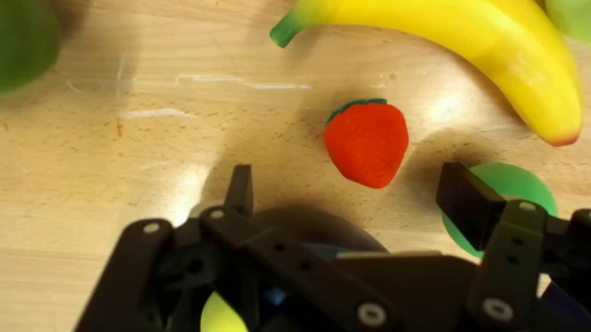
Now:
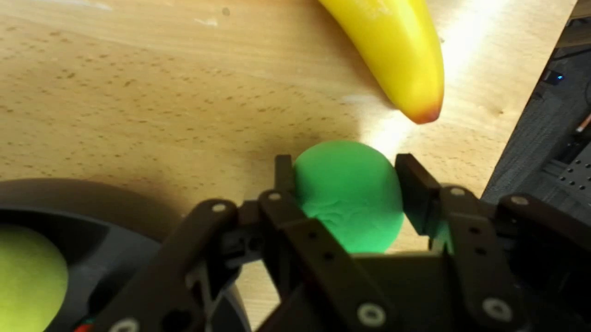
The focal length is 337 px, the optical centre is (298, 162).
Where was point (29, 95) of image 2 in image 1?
[252, 151]
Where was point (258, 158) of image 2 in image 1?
[409, 178]
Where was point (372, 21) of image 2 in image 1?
[528, 86]
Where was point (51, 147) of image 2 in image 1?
[264, 183]
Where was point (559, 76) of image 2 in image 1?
out of view
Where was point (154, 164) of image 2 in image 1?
[332, 189]
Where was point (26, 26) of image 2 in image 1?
[253, 108]
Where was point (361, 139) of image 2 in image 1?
[500, 156]
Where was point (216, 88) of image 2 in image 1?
hidden
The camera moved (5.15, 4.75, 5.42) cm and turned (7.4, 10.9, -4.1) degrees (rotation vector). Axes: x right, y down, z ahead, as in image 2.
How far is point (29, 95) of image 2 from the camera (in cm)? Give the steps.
Match in image 1: (252, 151)
Lens distortion: small
Corrected for the turn = (252, 151) rotated by (-7.4, -10.9, 4.1) degrees = (183, 189)
Shift in x = 183 - 29 = 154 px
Pixels from centre = 183 - 298 = -115 px
Depth = (focal length * move right - pixels from centre * move ahead) / shift = (337 * 5.15 - (-115) * 5.42) / 154 = (1735.55 - (-623.3)) / 154 = 2358.85 / 154 = 15.3 cm
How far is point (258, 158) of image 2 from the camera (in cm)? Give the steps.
Match in image 1: (409, 178)
Lens distortion: small
Corrected for the turn = (409, 178) rotated by (-7.4, -10.9, 4.1) degrees = (340, 226)
Shift in x = 340 - 258 = 82 px
Pixels from centre = 340 - 298 = 42 px
Depth = (focal length * move right - pixels from centre * move ahead) / shift = (337 * 5.15 - 42 * 5.42) / 82 = (1735.55 - 227.64) / 82 = 1507.91 / 82 = 18.4 cm
